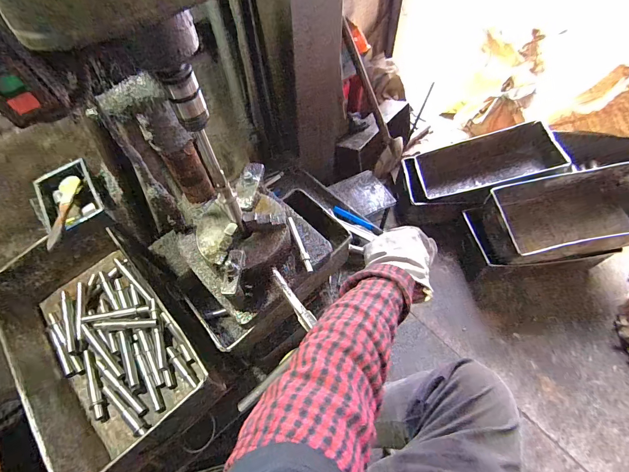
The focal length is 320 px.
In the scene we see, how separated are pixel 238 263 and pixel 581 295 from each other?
5.462 feet

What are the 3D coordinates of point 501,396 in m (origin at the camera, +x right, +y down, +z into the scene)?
(0.331, 0.287, 0.580)

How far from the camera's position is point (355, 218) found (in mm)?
1233

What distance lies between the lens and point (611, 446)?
4.092ft

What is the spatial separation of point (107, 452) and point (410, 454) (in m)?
0.684

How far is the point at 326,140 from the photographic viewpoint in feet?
4.933

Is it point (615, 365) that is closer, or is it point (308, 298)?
point (308, 298)

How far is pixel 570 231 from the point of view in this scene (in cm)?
161.0

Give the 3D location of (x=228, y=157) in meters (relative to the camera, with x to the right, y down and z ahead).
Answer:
(-0.466, -0.419, 1.724)

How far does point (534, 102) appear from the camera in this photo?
7.432 ft

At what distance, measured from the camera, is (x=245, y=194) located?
0.712 m

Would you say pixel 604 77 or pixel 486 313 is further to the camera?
pixel 604 77

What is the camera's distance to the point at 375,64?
6.047 ft

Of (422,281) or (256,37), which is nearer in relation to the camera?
(422,281)

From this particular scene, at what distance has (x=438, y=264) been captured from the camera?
165.4 cm

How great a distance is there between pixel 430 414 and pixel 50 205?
0.827m

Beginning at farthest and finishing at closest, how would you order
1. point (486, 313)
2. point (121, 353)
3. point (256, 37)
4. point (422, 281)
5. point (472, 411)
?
point (486, 313) → point (256, 37) → point (121, 353) → point (472, 411) → point (422, 281)

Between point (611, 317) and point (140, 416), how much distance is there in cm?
188.7

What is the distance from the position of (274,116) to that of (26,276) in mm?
1165

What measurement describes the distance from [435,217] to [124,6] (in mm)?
1641

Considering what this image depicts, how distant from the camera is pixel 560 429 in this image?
50.07 inches

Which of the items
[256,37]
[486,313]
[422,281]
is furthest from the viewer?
[486,313]

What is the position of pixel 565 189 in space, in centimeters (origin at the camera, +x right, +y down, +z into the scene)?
(121.7, -22.4, 162.5)
